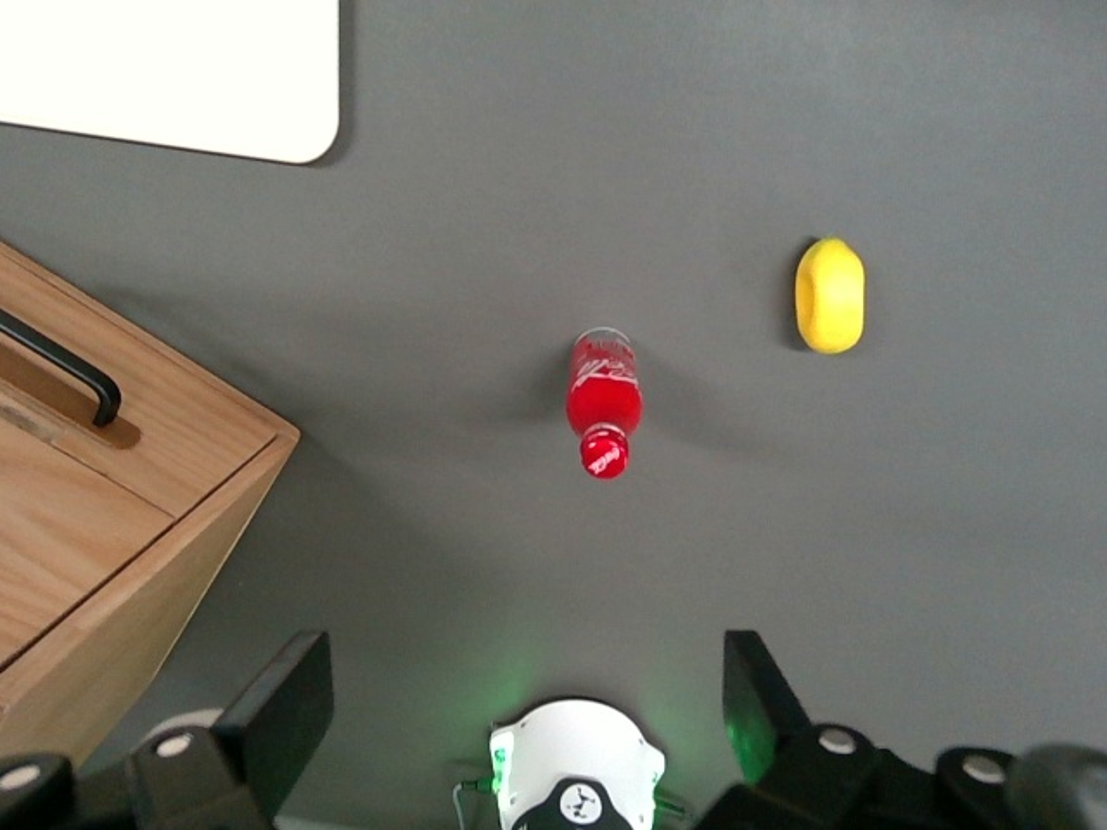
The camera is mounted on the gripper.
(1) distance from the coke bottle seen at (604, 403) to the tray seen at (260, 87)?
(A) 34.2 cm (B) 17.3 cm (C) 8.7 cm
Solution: A
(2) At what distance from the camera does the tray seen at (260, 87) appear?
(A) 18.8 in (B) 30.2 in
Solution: A
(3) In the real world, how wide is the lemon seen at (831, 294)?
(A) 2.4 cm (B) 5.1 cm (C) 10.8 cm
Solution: B
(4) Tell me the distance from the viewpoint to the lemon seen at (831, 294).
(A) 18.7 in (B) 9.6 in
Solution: A
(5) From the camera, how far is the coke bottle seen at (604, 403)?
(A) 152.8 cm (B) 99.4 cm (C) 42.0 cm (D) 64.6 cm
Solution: C
